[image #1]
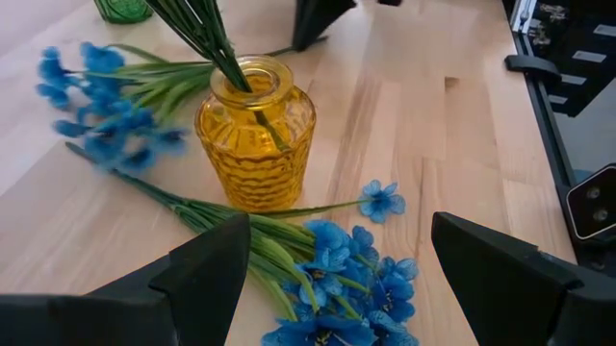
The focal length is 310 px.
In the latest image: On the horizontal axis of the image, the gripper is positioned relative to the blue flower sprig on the right.
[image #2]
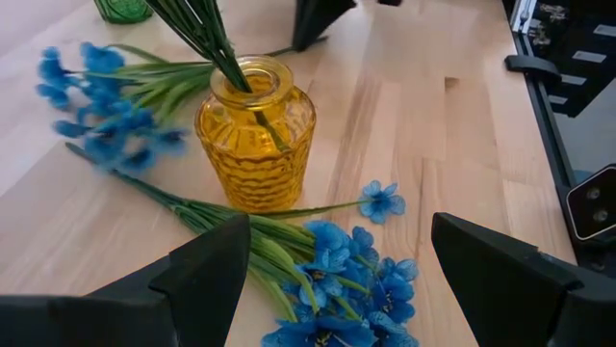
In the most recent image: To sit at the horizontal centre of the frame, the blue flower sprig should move right.
